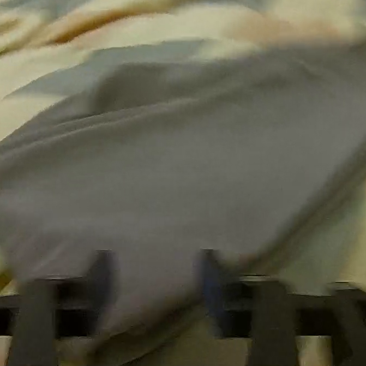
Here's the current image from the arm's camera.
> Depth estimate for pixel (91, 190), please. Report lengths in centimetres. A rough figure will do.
27 cm.
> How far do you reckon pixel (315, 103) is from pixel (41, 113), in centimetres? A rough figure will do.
24 cm.
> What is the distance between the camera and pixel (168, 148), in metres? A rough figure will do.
0.30 m.
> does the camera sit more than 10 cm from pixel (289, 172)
Yes.
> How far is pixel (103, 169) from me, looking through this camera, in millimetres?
283 mm.
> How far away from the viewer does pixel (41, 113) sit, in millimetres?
309 mm.
